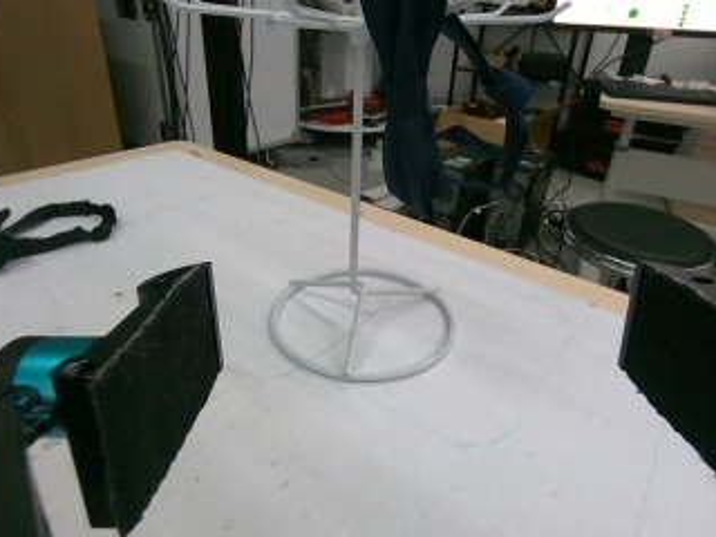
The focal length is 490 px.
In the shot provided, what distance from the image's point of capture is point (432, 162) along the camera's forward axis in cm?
22.9

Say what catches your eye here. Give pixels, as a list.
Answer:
- rack [361, 325]

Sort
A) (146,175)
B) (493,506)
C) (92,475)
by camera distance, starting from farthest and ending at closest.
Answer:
1. (146,175)
2. (493,506)
3. (92,475)

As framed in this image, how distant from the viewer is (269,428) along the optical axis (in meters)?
0.28

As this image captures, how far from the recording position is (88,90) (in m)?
1.90

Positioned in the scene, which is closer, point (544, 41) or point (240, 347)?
point (240, 347)

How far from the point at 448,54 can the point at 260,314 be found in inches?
127.59

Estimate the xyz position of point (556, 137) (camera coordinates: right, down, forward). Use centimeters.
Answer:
(111.0, -73.3, 268.8)

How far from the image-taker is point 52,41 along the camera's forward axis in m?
1.75

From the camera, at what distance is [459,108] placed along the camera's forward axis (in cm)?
275.5

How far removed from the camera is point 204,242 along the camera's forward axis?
1.531 feet

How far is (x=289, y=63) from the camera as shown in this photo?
267.2 centimetres

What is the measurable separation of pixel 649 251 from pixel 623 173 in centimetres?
78.5

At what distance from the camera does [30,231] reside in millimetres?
472

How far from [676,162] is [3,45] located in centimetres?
227.7

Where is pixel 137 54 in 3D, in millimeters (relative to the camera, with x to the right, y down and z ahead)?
(-975, -947, 2163)

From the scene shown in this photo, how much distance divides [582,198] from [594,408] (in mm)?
2341

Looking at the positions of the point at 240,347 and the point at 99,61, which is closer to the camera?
the point at 240,347
